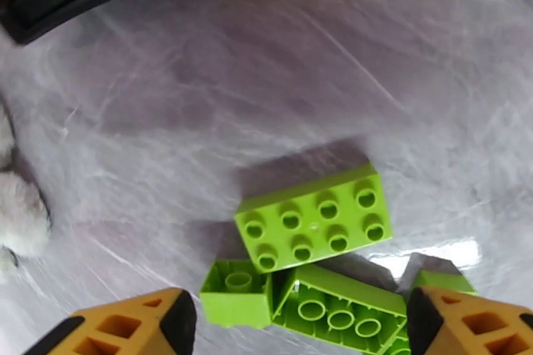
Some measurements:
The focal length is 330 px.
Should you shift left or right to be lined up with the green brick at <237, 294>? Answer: left
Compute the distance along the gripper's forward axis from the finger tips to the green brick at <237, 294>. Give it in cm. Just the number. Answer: 2.7
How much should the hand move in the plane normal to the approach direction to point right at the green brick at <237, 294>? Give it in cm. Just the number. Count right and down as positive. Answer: -3.1, 3.4
